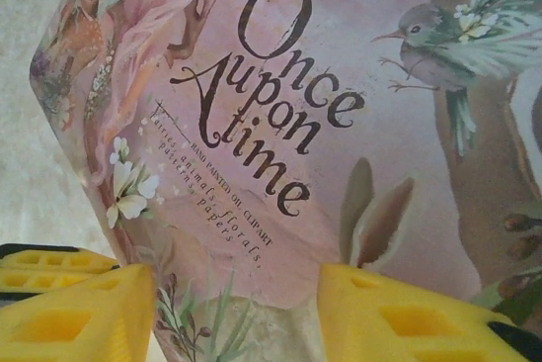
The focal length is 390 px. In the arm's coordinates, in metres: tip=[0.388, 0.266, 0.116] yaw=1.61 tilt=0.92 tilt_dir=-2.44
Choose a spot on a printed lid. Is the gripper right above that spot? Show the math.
Printed lid: at (313, 43)
Spot straight below the gripper: (278, 274)
Error right in the picture ≈ 0.015 m
Error up in the picture ≈ 0.063 m
Picture right, in the arm's axes = (cos(yaw), sin(yaw)) = (cos(1.61), sin(1.61)) = (-0.039, 0.999)
Picture up, in the arm's axes = (-sin(yaw), cos(yaw)) = (-0.999, -0.039)
Move = error right × picture right + error up × picture up = 0.015 × (-0.039, 0.999) + 0.063 × (-0.999, -0.039) = (-0.064, 0.013) m
New position = tip + move = (0.388, 0.266) + (-0.064, 0.013) = (0.324, 0.279) m
Length of the move = √((-0.064)² + 0.013²) = 0.065 m
Lined up (within 0.02 m)? 0.065 ≥ 0.02, so no
